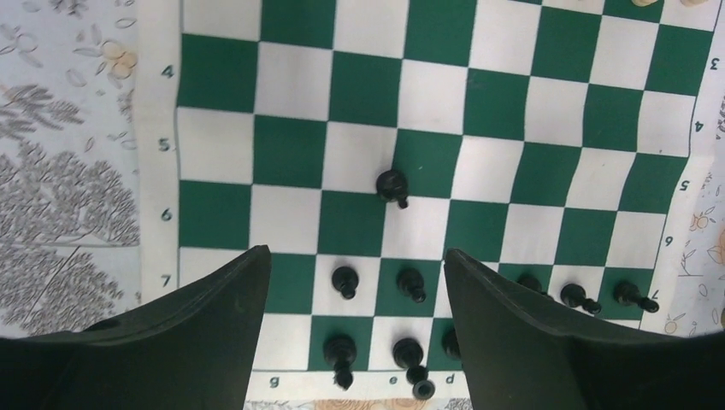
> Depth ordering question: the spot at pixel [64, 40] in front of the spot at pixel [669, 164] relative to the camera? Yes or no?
yes
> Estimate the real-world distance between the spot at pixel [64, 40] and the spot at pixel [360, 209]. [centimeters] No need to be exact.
roughly 16 cm
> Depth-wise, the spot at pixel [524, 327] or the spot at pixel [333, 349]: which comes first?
the spot at pixel [524, 327]
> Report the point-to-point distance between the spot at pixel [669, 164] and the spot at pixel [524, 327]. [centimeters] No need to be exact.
roughly 22 cm
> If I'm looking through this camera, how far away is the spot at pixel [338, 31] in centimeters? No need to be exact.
roughly 19 cm
